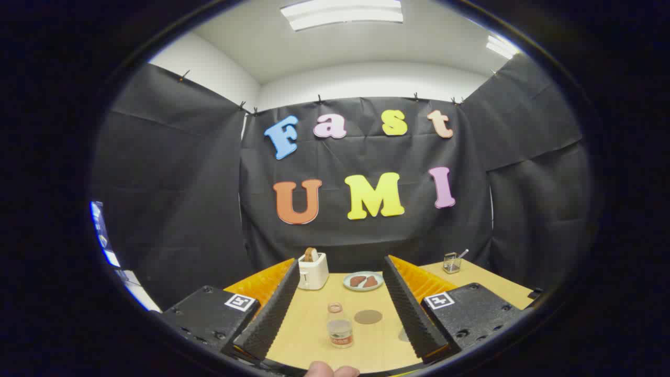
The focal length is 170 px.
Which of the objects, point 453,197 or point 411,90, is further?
point 411,90

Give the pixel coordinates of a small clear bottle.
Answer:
(339, 328)

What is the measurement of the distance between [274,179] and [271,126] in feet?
1.753

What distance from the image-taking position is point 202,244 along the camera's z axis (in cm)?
71.9

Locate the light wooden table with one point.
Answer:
(309, 335)

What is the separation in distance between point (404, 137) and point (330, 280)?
1.159m

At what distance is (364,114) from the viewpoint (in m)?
1.184

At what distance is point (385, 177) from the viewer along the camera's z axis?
1.065m

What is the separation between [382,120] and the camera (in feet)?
3.824

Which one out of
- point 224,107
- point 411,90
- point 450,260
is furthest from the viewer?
point 411,90

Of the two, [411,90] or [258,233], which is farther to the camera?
[411,90]

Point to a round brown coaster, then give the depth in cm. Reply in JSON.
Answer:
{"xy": [368, 315], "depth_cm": 44.6}

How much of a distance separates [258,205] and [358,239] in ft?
2.251

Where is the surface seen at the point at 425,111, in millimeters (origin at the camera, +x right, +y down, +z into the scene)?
(730, -815, 1159)

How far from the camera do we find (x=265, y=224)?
1031 millimetres

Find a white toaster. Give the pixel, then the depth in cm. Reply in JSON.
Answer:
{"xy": [312, 271], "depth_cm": 68.5}

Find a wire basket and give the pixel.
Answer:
[451,262]

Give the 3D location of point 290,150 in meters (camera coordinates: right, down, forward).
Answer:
(-0.348, -0.363, 1.150)

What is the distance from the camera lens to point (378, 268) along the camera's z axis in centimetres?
93.7

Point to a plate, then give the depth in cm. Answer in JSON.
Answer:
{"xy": [363, 281], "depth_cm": 72.1}

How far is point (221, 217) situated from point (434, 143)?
1.580m

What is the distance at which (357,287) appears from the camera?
0.669m

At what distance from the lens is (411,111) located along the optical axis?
46.18 inches
